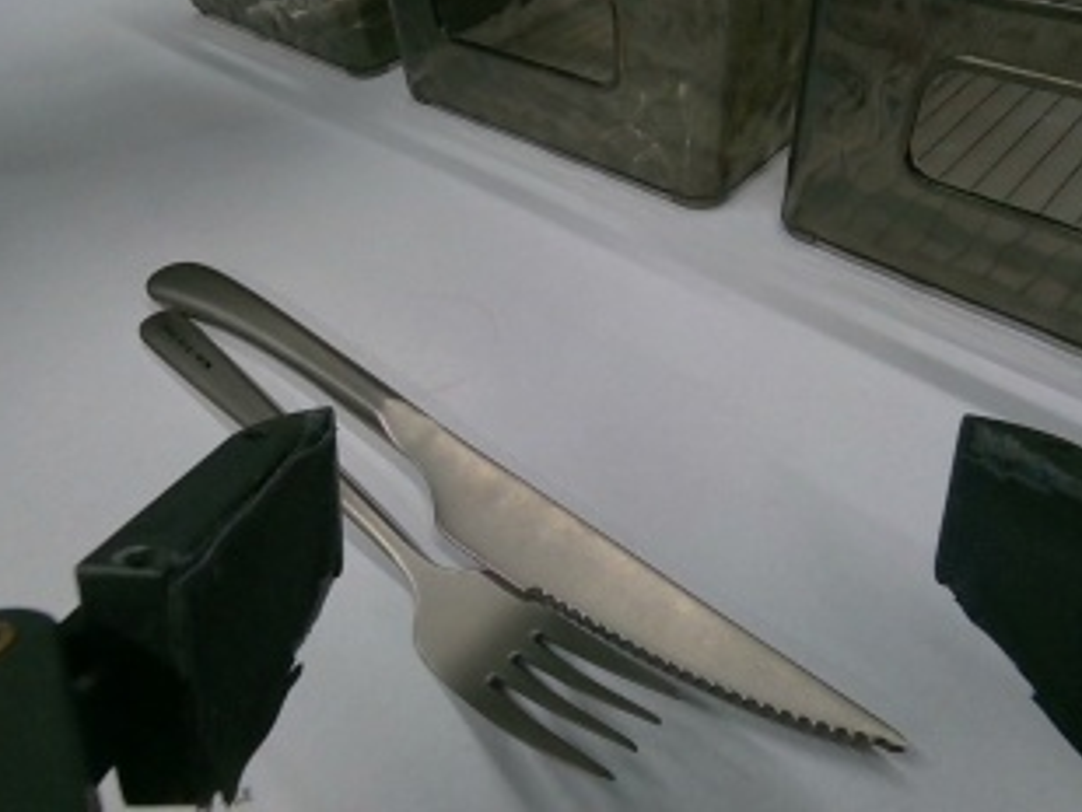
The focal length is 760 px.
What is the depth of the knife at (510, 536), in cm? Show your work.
True span ≈ 2.0 cm
Edges: (489, 569), (540, 494)
Apparent span = √((540 − 489)² + (569 − 494)²) = 91 px
Depth = focal length × true span ÷ apparent span = 760 × 2.0 ÷ 91 = 16.7 cm
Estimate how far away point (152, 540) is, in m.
0.065
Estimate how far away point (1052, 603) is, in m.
0.076
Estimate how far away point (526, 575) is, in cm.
15.6
